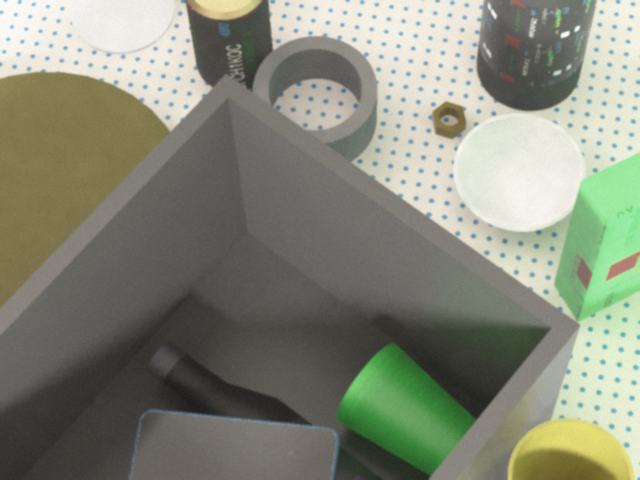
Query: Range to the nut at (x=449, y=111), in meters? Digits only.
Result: 1.38
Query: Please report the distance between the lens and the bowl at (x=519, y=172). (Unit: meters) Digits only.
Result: 1.35
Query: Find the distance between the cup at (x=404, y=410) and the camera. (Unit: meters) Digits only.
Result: 1.20
